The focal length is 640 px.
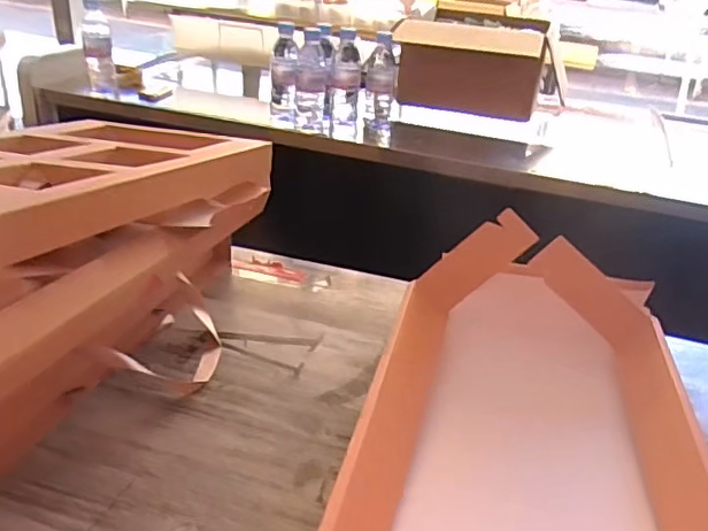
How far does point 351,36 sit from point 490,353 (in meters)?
0.754

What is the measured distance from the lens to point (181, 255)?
613mm

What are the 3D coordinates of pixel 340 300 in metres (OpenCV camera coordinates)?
(-0.017, 0.046, 0.853)

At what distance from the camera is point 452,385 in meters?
0.776

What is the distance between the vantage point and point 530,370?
769 millimetres

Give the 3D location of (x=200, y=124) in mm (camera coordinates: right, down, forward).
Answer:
(-342, -315, 1463)

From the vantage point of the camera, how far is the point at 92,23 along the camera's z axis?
4.463ft

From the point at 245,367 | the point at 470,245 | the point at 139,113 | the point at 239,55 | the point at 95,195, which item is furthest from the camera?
the point at 239,55

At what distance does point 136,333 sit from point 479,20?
129.0 cm

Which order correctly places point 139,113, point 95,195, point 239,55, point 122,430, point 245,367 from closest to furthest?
point 95,195, point 122,430, point 245,367, point 139,113, point 239,55

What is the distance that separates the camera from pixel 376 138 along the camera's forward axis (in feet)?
4.314

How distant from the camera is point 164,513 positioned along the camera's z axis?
54.1 cm

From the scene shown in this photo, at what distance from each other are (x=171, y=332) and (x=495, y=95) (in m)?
0.912

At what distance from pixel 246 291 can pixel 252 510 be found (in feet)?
1.245

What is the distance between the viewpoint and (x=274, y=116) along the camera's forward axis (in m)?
1.345

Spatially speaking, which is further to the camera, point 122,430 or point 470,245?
point 470,245

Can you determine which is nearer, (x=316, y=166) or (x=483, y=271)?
(x=483, y=271)

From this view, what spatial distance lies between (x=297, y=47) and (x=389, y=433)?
890mm

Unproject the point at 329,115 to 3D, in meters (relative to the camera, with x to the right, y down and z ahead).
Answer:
(-0.049, -0.300, 1.293)

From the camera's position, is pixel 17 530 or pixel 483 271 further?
pixel 483 271

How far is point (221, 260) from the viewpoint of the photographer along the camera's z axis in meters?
0.950

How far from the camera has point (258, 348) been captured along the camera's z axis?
75.3 centimetres

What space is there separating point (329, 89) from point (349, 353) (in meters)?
0.685
